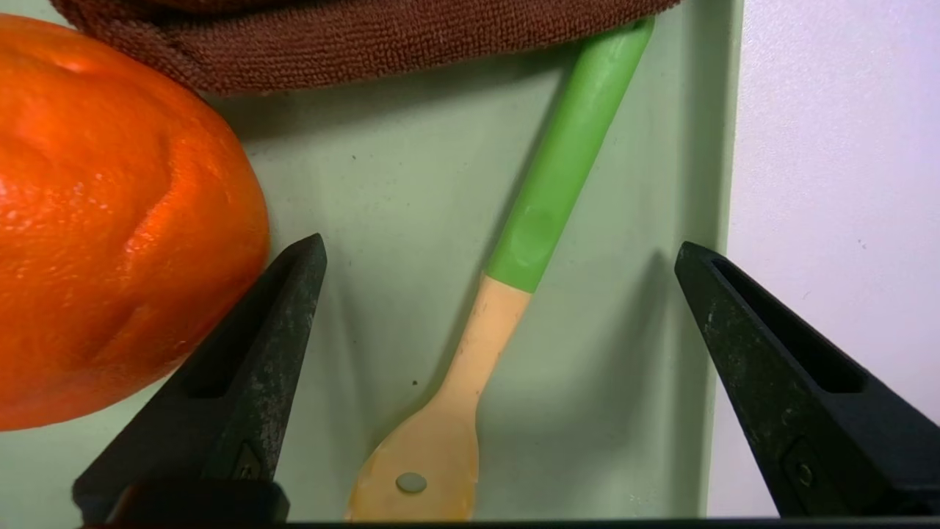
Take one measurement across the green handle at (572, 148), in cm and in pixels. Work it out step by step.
Actual size ~ 1.4 cm
Edges: (545, 136), (595, 158)
Apparent size = sqrt((595 - 545)**2 + (158 - 136)**2) = 55 px
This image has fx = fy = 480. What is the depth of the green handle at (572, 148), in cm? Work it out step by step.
Depth = focal length * actual size / apparent size = 480 * 1.4 / 55 = 12.2 cm
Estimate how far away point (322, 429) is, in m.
0.150
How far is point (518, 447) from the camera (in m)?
0.151
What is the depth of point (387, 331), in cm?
14.2
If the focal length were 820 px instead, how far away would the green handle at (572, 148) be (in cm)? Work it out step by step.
Depth = focal length * actual size / apparent size = 820 * 1.4 / 55 = 20.9 cm
